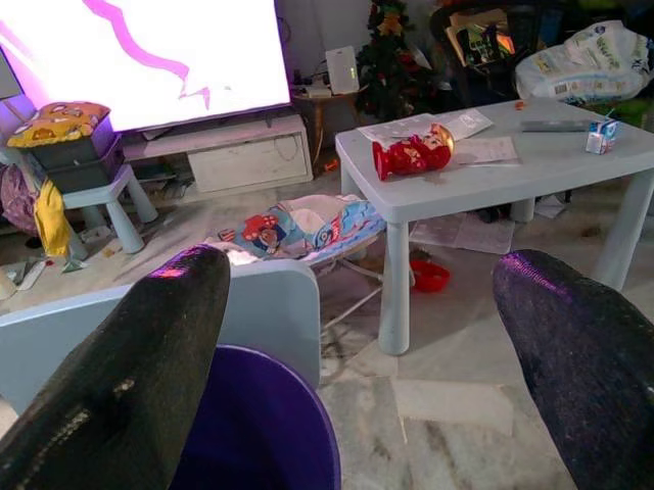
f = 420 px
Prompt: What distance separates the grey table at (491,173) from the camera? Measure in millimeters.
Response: That's 942 mm.

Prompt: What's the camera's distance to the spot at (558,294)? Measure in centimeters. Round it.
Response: Approximately 8 cm.

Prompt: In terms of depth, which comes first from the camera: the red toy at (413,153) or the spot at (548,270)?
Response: The spot at (548,270) is closer to the camera.

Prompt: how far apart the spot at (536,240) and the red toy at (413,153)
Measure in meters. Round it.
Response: Roughly 0.74 m.

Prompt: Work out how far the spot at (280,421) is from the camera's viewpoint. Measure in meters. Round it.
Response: Around 0.43 m.

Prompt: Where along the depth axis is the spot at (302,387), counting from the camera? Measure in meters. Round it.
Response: 0.37 m, roughly.

